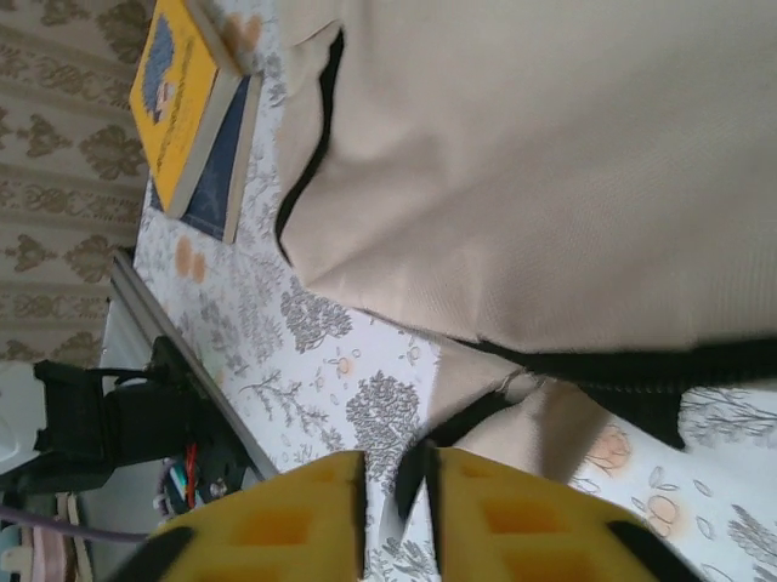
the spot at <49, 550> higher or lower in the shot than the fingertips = Lower.
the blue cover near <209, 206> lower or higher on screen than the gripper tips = Higher.
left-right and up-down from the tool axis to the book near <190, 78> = Left 0.166m, up 0.067m.
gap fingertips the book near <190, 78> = 0.402m.
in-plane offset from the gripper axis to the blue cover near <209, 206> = Left 0.150m, down 0.031m.
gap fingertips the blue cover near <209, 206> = 0.352m.
